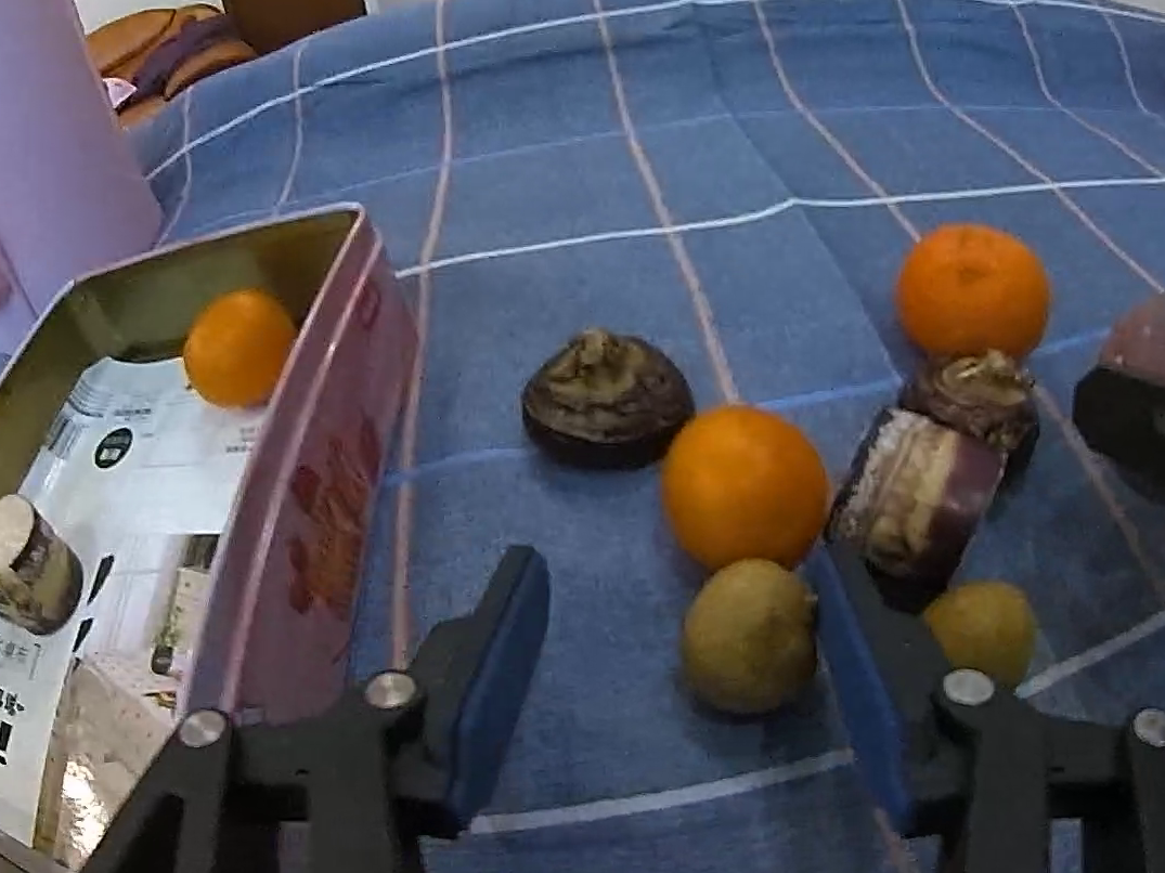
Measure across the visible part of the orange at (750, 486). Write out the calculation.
Physical size ≈ 3.3 cm
Edge pixels: (662, 491), (827, 482)
Size in the image = √((827 − 662)² + (491 − 482)²) = 165 px
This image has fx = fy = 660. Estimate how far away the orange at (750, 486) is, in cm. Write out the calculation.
Depth = focal length × physical size ÷ size in the image = 660 × 3.3 ÷ 165 = 13.2 cm
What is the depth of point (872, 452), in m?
0.124
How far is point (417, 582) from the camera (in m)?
0.141
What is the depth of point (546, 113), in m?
0.305
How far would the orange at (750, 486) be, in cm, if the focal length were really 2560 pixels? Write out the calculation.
Depth = focal length × physical size ÷ size in the image = 2560 × 3.3 ÷ 165 = 51.2 cm
